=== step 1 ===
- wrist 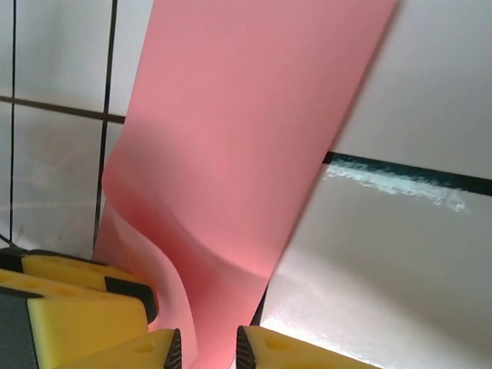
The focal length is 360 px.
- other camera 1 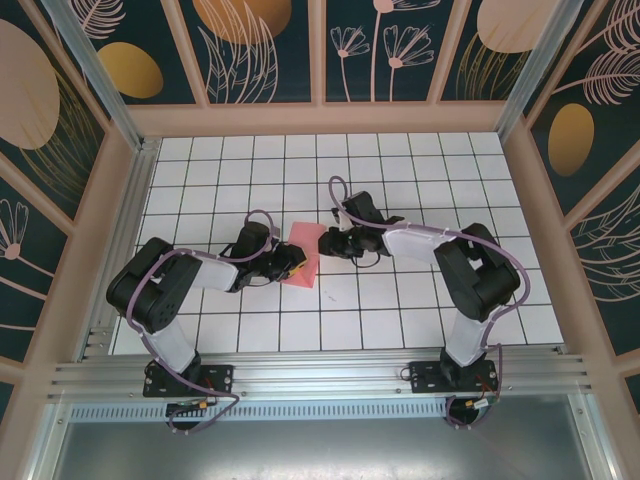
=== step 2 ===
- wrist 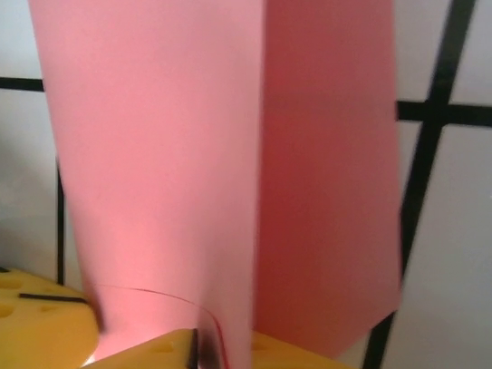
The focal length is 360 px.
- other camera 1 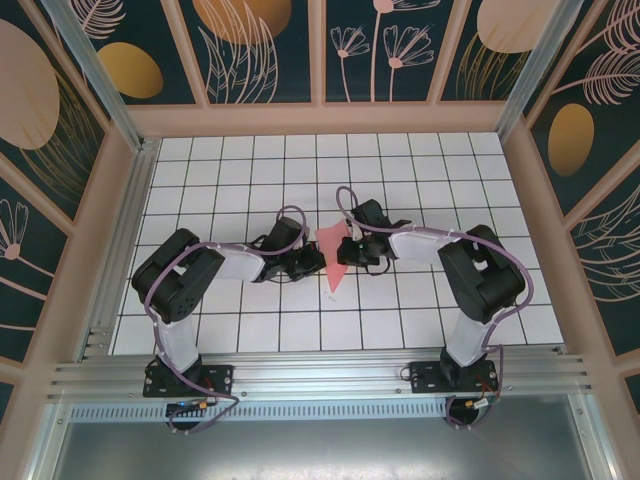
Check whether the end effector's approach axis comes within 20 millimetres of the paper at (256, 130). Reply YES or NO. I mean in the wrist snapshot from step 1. NO.
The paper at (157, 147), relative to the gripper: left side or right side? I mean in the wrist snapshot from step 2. Left.
